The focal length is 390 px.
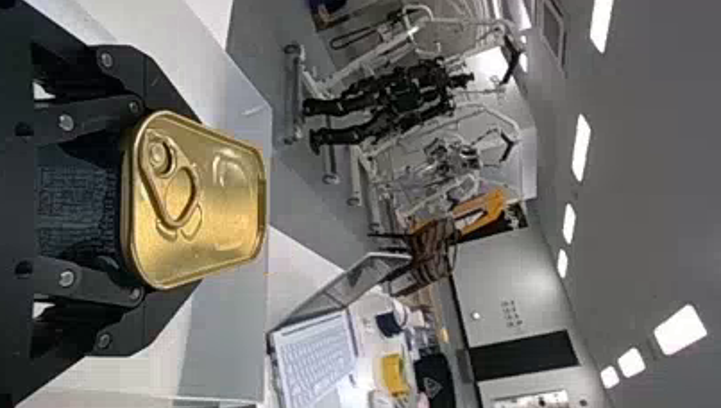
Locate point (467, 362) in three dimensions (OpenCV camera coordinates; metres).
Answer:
(2.269, 3.355, 8.231)

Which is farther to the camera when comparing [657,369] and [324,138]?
[657,369]

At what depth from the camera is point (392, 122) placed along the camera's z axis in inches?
120.46

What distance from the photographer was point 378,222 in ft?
14.660

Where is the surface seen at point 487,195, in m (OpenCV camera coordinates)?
(1.787, -0.114, 5.467)

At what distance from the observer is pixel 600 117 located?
4.123 m

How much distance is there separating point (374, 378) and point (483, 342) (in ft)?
25.657

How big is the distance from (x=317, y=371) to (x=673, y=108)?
3454 mm

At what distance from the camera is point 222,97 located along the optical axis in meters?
0.459

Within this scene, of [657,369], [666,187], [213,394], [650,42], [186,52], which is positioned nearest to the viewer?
[213,394]

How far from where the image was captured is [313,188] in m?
3.187

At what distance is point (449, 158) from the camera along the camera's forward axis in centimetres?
394.9

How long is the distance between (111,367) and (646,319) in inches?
220.48

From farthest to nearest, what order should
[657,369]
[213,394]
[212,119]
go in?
[657,369], [212,119], [213,394]

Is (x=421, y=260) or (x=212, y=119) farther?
(x=421, y=260)

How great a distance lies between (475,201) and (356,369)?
190.39 inches

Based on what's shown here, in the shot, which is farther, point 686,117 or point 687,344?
point 687,344

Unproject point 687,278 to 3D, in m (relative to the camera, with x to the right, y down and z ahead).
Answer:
(2.899, 0.659, 3.413)

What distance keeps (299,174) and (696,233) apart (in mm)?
3230

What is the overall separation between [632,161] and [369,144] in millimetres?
2656

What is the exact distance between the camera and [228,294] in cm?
37.0

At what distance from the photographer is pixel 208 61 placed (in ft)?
1.367

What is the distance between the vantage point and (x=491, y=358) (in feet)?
26.472
